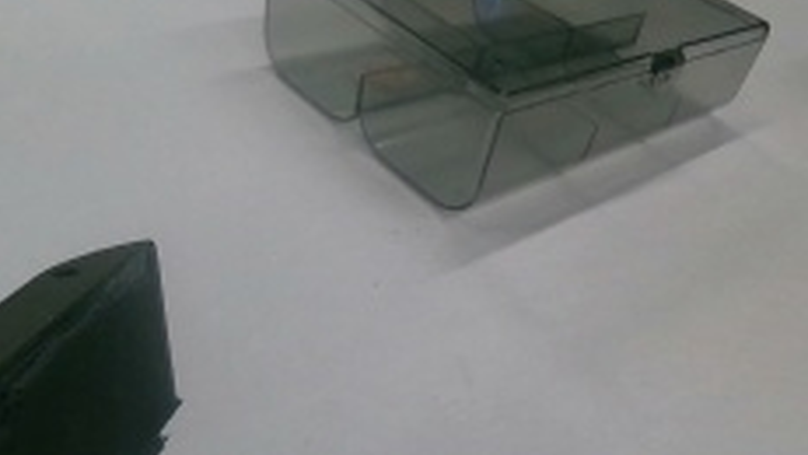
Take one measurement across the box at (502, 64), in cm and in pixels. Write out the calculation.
Real size ≈ 20.8 cm
Opposite edges: (283, 79), (761, 48)
Size in the image = √((761 − 283)² + (79 − 48)²) = 479 px
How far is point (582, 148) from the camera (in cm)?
28.9
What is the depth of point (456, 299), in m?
0.229
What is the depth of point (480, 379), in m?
0.205
